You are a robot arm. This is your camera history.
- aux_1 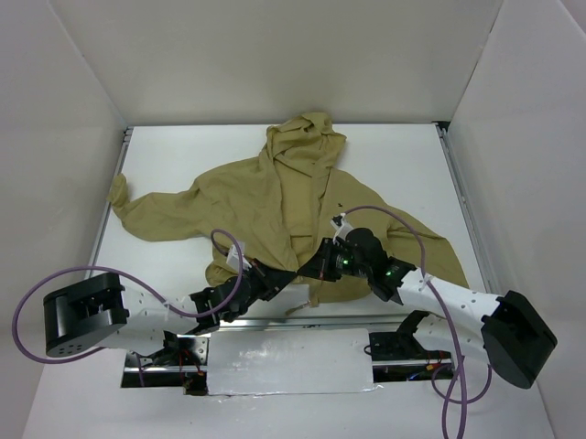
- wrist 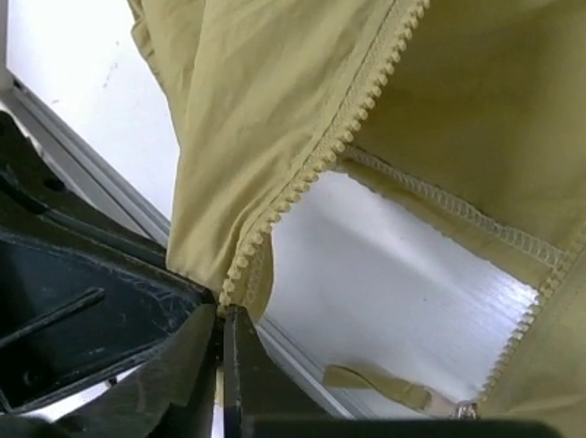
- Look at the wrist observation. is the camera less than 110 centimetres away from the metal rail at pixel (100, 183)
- Yes
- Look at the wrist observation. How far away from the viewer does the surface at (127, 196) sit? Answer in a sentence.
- It's 41.6 centimetres away.
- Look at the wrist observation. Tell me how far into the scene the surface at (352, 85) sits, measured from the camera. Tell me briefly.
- Estimated at 14.2 centimetres.
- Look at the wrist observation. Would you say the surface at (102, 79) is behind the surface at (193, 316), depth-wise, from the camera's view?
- Yes
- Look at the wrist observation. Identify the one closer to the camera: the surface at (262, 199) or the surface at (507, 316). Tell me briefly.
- Going with the surface at (262, 199).
